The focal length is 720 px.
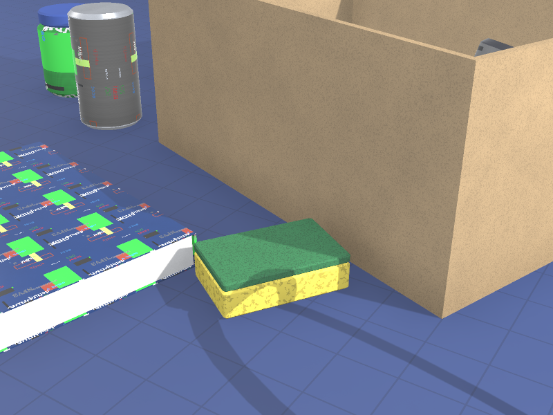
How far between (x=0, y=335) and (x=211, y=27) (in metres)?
0.301

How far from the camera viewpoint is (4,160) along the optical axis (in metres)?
0.623

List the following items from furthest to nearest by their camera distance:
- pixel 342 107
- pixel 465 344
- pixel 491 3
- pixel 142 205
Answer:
pixel 491 3 → pixel 142 205 → pixel 342 107 → pixel 465 344

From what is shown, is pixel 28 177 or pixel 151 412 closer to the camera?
pixel 151 412

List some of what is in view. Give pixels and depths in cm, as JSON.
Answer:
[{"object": "sponge", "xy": [270, 267], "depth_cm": 46.9}, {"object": "can", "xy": [106, 65], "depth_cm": 73.1}]

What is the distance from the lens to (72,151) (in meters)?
0.714

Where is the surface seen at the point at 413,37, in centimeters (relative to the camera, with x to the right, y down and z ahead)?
(14.5, -17.9, 75.8)

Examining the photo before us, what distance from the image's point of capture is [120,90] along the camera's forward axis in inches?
29.44

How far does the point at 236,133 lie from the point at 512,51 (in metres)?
0.265

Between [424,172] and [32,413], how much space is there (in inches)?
10.43

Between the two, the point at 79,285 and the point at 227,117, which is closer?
the point at 79,285

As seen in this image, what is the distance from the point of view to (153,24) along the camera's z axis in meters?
0.675

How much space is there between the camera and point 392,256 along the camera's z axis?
0.488 m

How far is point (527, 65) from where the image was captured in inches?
16.46

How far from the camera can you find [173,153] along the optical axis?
710 millimetres

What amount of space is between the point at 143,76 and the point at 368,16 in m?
0.312

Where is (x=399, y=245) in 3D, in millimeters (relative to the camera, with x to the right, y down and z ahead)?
(82, 25, 479)

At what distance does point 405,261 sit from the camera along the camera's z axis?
1.569 ft
